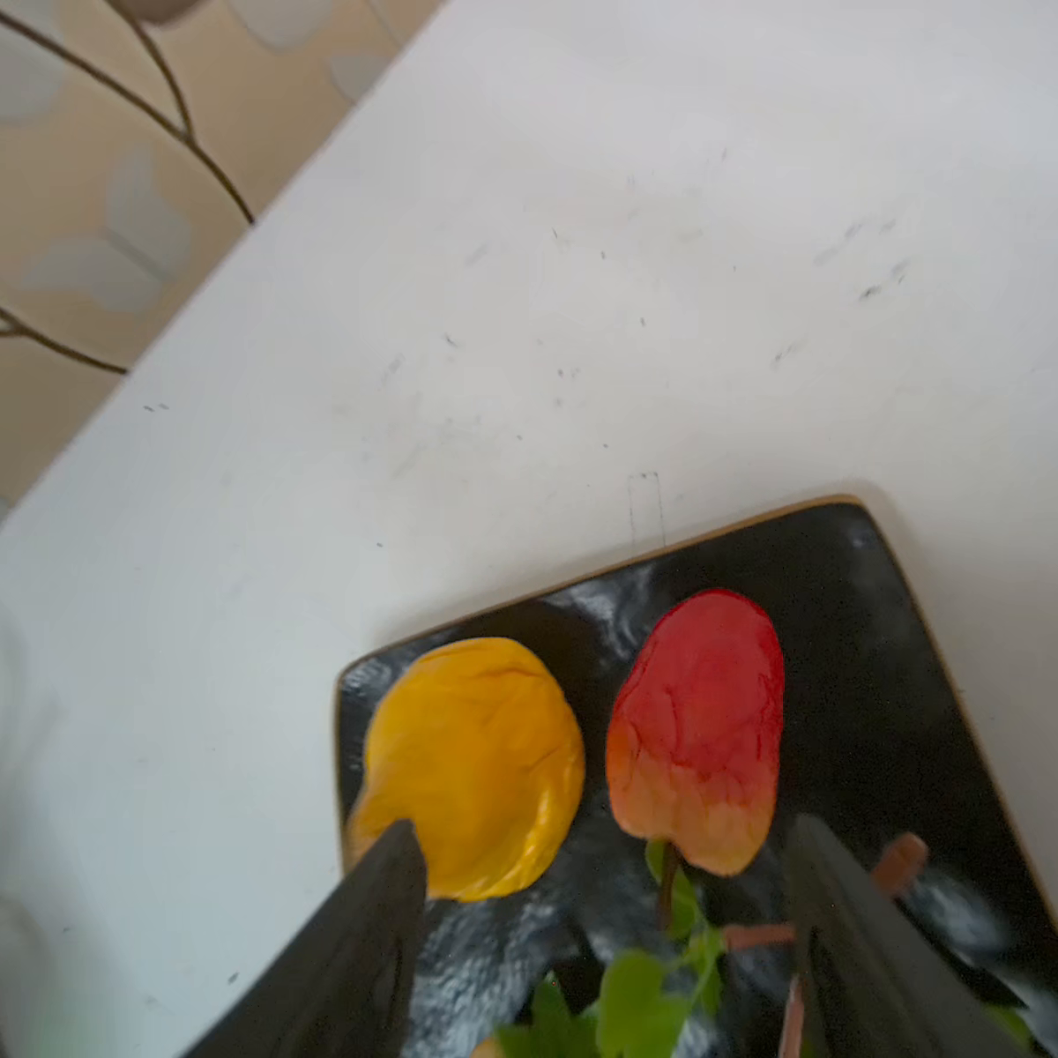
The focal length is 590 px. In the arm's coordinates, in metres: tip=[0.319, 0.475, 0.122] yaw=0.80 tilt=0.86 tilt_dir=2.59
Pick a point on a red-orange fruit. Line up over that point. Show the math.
Red-orange fruit: pixel (696, 733)
Where the gripper would land: (656, 816)
Gap right in the image ~ 0.012 m
Gap up in the image ~ 0.019 m
Image right, in the arm's axes = (cos(yaw), sin(yaw)) = (cos(0.80), sin(0.80)) = (0.697, 0.717)
Image up, in the arm's axes = (-sin(yaw), cos(yaw)) = (-0.717, 0.697)
Move = gap right * image right + gap up * image up = 0.012 * (0.697, 0.717) + 0.019 * (-0.717, 0.697) = (-0.005, 0.022) m
Target = tip + move = (0.319, 0.475) + (-0.005, 0.022) = (0.314, 0.497) m
Length of the move = sqrt((-0.005)**2 + 0.022**2) = 0.023 m
Lined up to begin with (within 0.02 m)? 0.023 >= 0.02, so no
